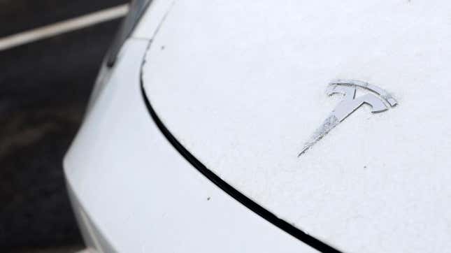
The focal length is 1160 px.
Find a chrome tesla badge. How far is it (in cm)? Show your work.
Position in the image: (350, 105)
Opposite edges: (298, 155), (379, 87)
Apparent size = sqrt((379 - 298)^2 + (155 - 87)^2) = 106 px
True size ≈ 7.8 cm
Distance from the camera = focal length * true size / apparent size = 1160 * 7.8 / 106 = 85.4 cm
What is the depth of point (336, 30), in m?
0.91
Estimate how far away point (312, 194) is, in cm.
82.8
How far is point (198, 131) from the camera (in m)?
0.94
